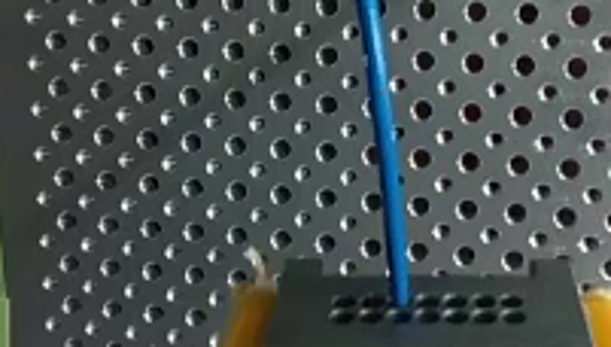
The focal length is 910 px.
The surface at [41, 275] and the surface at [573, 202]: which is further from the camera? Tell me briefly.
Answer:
The surface at [41, 275] is deeper.
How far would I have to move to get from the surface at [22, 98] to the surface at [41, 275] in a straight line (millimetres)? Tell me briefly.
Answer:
It's about 81 mm.
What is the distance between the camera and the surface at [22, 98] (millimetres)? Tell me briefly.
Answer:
It's roughly 419 mm from the lens.
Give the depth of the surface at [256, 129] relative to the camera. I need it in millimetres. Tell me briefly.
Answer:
391 mm, roughly.
